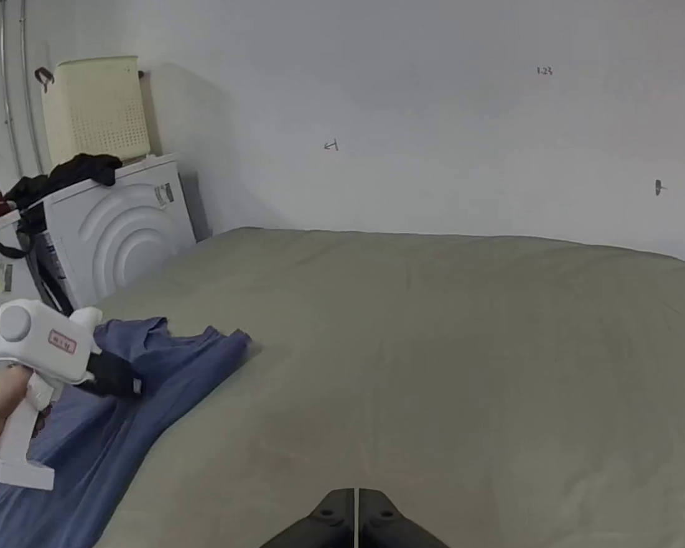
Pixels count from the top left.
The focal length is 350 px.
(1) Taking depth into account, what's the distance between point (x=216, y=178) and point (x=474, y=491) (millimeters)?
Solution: Roughly 1388 mm in a straight line.
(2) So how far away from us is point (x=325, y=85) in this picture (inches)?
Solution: Estimated at 40.5 in.
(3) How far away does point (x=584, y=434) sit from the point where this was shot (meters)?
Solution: Somewhere near 0.273 m.
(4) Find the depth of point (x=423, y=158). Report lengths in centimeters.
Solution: I'd say 99.4 cm.
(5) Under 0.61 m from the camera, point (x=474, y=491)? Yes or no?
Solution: yes
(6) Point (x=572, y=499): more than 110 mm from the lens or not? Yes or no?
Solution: yes
